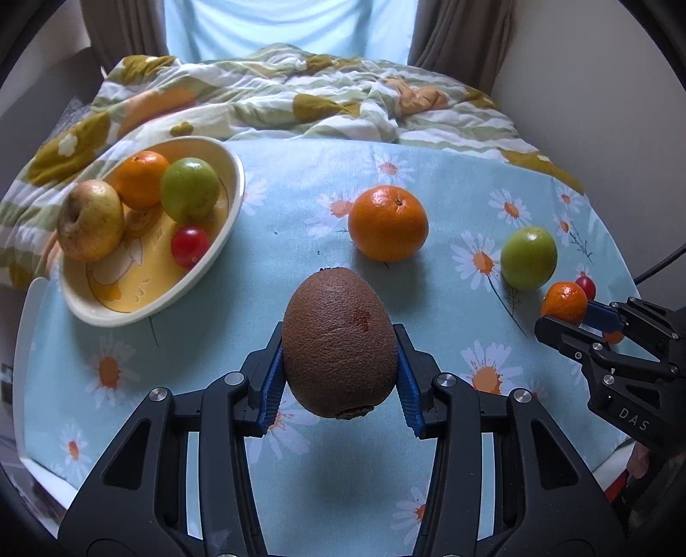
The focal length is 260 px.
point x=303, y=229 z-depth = 8.3in
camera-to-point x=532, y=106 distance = 28.9in
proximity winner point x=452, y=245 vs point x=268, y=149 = point x=452, y=245
